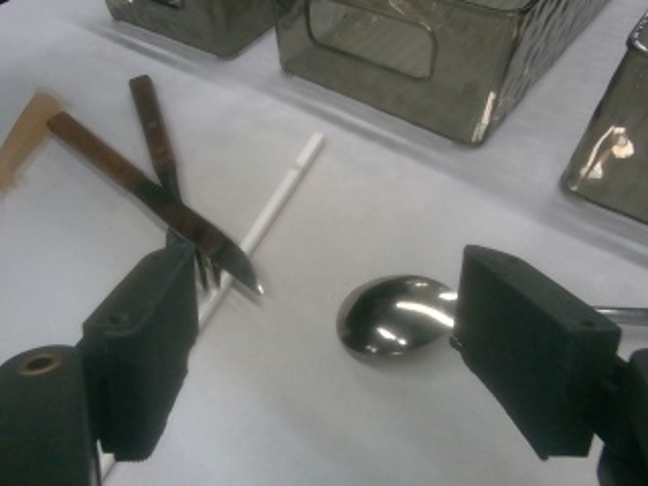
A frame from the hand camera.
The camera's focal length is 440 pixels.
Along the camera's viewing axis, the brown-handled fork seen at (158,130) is 26.3 centimeters out.
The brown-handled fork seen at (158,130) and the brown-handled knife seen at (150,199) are 5.5 centimeters apart.
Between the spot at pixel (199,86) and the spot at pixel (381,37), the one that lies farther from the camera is the spot at pixel (199,86).
